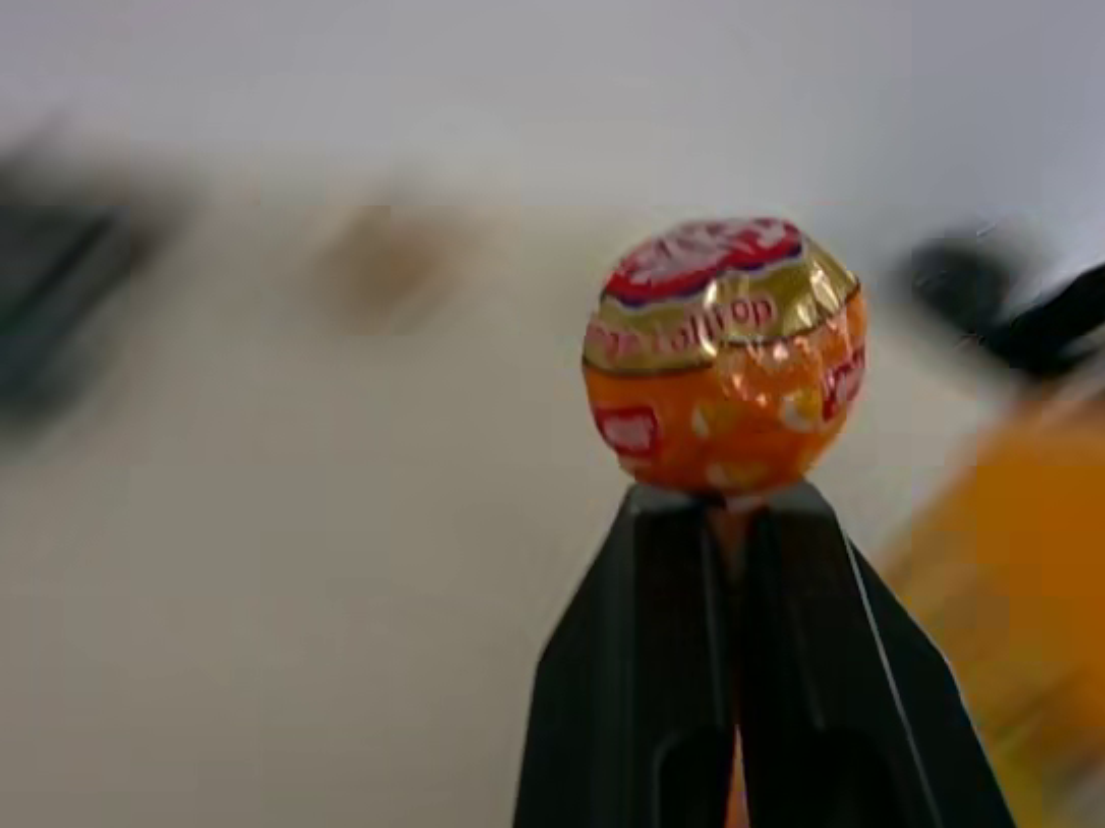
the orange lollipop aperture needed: 3 cm
